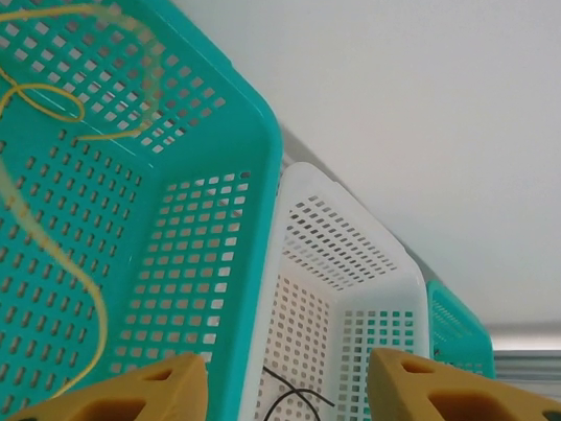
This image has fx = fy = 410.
how far ahead of the gripper tips is the teal basket at (x=162, y=212) along its axis About 21.1 centimeters.
Tell me the along-axis distance from the gripper's tips to the white basket at (x=350, y=293). About 32.8 centimeters.
For the next grasp on the teal basket at (x=162, y=212), shift left or shift right? Left.
Operator check: the white basket at (x=350, y=293) left or right of TCP? Right.
